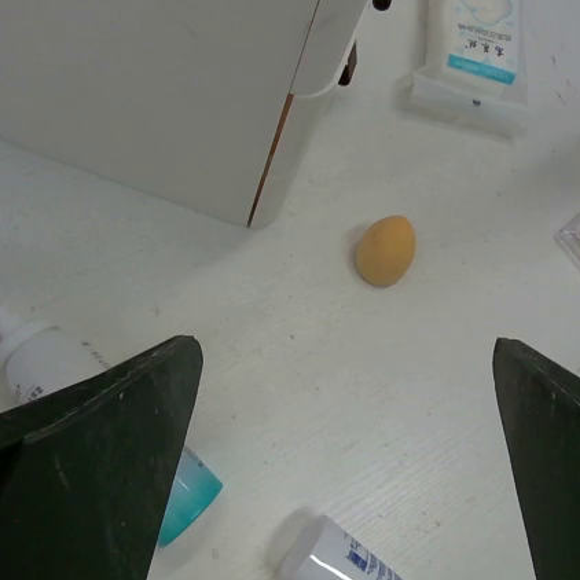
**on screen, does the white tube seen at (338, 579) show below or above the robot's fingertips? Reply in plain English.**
In the frame, the white tube seen at (338, 579) is below the robot's fingertips.

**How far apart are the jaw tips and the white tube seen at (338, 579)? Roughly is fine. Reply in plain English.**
Measured at the fingertips, my distance to the white tube seen at (338, 579) is 20 cm.

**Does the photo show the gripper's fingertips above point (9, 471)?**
Yes.

